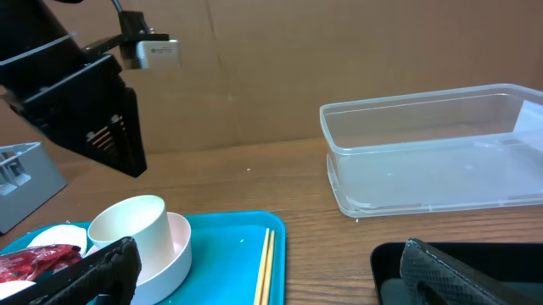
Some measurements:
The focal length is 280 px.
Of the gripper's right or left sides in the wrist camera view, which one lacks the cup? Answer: right
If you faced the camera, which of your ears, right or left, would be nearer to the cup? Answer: right
